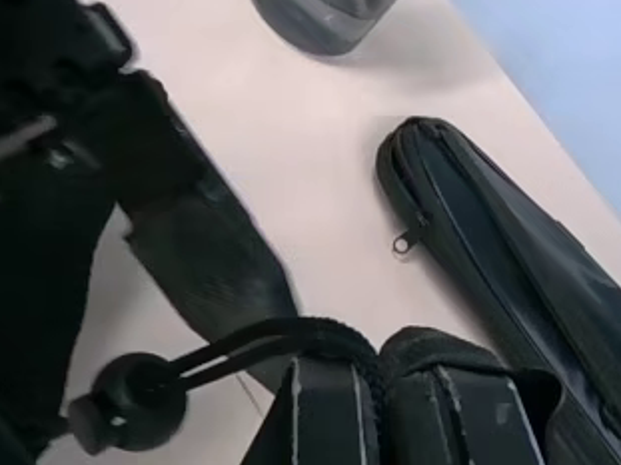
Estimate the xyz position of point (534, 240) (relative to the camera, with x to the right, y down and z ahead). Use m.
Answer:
(0.121, 0.005, 0.430)

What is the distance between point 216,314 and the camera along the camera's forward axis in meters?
0.177

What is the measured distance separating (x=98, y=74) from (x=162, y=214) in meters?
0.035

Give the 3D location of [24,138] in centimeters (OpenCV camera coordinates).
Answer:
(-5.1, -1.7, 14.0)

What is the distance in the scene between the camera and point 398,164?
429mm

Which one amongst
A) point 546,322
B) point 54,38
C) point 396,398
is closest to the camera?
point 396,398

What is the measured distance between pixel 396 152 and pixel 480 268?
78 mm

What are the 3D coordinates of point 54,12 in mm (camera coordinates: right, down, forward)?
(-46, -40, 143)

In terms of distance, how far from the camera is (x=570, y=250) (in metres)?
0.458

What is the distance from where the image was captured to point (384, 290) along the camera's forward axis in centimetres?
37.9

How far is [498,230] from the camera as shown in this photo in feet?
1.397

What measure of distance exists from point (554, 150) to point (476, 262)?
243 millimetres

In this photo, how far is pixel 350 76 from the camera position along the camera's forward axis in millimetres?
476

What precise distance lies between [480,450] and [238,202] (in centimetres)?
11.5

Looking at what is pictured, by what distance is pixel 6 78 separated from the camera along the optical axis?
0.133 m

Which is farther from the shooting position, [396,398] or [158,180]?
[158,180]

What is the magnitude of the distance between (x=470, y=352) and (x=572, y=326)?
345mm

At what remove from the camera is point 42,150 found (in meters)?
0.147

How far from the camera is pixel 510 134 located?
56.7 centimetres

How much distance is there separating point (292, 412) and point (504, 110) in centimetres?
54.8

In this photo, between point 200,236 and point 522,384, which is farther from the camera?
point 200,236

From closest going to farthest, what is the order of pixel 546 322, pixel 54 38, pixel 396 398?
pixel 396 398
pixel 54 38
pixel 546 322
